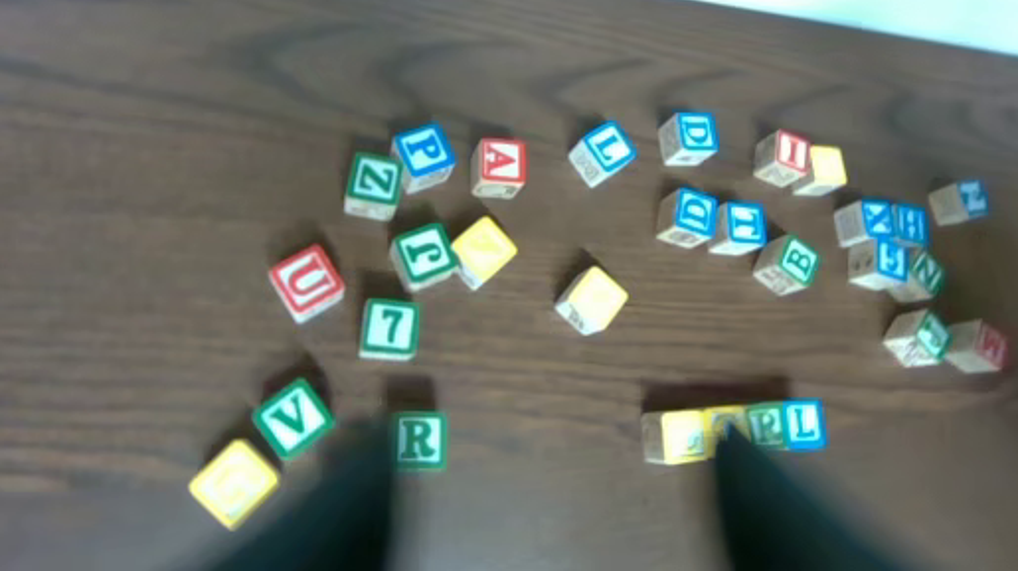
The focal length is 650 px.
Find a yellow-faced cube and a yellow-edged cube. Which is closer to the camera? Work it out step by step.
Yellow-faced cube: pixel (232, 485), depth ~ 31.3 cm
Yellow-edged cube: pixel (595, 297), depth ~ 40.5 cm
Depths: 31.3 < 40.5
Closer: yellow-faced cube
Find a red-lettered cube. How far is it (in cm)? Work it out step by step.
Pixel: (305, 281)
Edge pixels: (292, 257), (324, 310)
Size in the image = sqrt((324 - 292)**2 + (310 - 257)**2) = 62 px
Physical size ~ 3.4 cm
Depth = focal length * physical size / size in the image = 650 * 3.4 / 62 = 35.6 cm
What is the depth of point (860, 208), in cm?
49.9
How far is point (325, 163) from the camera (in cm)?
40.7
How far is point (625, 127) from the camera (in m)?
0.487
